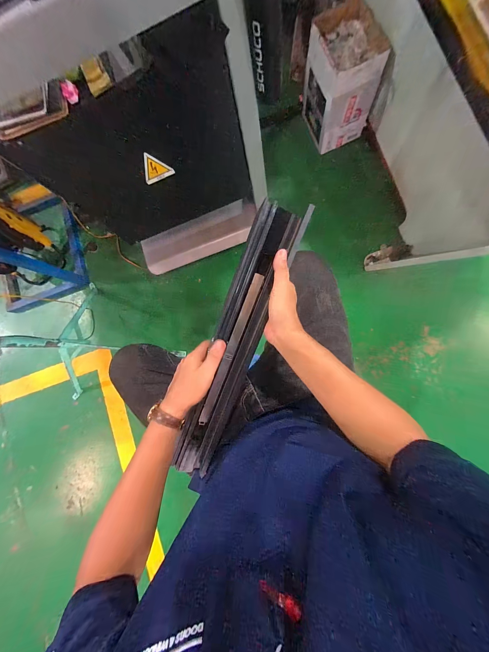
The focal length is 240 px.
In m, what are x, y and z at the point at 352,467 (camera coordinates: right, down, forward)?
(0.148, 0.194, 0.331)

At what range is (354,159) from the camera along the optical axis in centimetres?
124.7

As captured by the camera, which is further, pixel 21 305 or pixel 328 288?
pixel 21 305

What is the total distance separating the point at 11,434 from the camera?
1.456 metres

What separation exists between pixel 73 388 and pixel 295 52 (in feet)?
7.125

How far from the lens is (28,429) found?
146.8 centimetres

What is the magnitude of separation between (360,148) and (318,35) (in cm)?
47.6

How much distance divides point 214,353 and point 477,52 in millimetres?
1030

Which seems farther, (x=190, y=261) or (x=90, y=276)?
(x=90, y=276)

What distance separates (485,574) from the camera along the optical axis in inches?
8.37

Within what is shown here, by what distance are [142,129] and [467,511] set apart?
3.306ft

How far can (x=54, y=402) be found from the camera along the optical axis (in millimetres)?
1447

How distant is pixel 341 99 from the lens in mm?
1026

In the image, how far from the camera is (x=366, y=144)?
1.202 metres

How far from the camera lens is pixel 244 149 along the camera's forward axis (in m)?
0.801

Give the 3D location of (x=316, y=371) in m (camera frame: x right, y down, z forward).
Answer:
(0.110, 0.069, 0.367)

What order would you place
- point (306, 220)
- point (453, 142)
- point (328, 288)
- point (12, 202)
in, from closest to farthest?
point (306, 220)
point (328, 288)
point (453, 142)
point (12, 202)

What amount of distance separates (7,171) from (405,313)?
2543 mm

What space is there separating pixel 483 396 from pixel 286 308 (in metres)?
1.544

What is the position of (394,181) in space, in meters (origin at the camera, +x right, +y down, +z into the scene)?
(0.698, -0.673, 1.128)

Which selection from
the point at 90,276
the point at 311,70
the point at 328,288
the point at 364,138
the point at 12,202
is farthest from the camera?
the point at 12,202

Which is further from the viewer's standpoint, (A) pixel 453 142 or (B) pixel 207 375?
(A) pixel 453 142

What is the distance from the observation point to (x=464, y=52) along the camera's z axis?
65.1 centimetres
